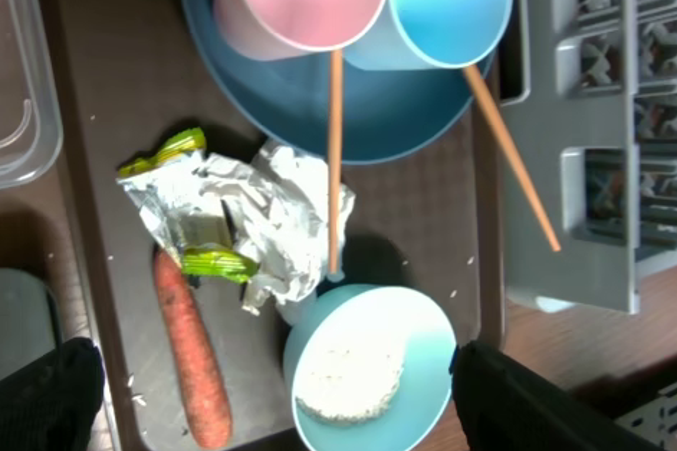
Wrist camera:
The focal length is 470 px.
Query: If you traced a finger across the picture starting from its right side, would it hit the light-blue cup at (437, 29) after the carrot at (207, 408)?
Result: no
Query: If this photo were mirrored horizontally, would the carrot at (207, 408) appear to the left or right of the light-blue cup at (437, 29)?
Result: right
